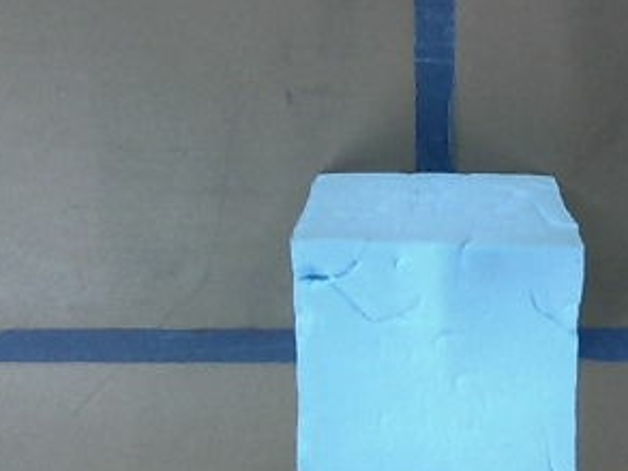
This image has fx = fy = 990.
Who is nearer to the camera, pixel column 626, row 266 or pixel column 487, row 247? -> pixel column 487, row 247
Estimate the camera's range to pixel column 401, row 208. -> 222 millimeters
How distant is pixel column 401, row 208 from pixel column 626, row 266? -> 71 millimeters
